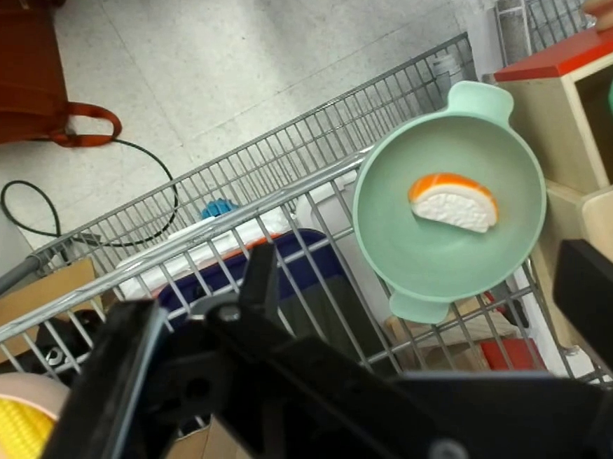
The salmon sushi is approximately 0.033 m in width.
The true width of the pale green bowl is 0.119 m.
The longest visible dimension of the salmon sushi is 0.057 m.
